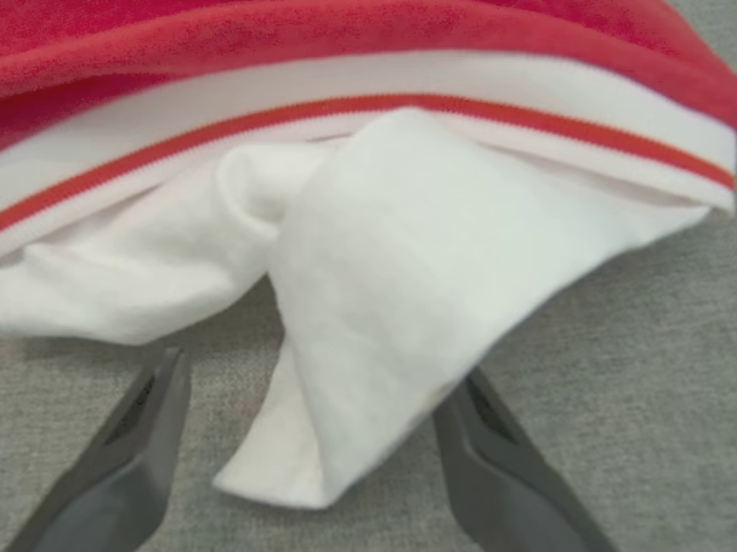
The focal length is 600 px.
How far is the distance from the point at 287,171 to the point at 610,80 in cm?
5.9

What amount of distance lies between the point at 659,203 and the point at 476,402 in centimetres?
5.1

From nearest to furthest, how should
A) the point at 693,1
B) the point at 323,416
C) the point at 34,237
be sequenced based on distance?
the point at 323,416, the point at 34,237, the point at 693,1

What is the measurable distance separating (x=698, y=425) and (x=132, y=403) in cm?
9.6

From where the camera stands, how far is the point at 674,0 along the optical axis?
18.7 cm

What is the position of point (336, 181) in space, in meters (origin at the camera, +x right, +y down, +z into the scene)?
(-0.005, -0.014, 0.090)

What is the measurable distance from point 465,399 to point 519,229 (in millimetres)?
26

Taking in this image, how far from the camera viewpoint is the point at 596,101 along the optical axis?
0.367ft

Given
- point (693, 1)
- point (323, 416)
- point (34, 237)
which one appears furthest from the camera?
point (693, 1)

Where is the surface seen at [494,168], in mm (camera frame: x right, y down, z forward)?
(19, -16, 96)

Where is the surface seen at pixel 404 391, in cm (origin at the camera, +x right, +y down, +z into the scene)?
(0.5, 1.6, 8.3)

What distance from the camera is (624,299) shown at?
0.125 m

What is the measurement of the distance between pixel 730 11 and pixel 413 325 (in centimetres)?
15.8

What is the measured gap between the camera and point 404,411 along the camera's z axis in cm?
8.4

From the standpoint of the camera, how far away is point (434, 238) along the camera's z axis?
0.086 metres

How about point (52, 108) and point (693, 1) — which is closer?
point (52, 108)

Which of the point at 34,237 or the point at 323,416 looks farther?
the point at 34,237

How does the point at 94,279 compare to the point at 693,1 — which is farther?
the point at 693,1

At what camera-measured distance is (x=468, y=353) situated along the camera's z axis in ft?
0.260

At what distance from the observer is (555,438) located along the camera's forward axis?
0.109m

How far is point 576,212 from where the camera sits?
0.095 metres

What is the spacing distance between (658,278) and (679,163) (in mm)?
26

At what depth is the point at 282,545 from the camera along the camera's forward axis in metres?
0.099
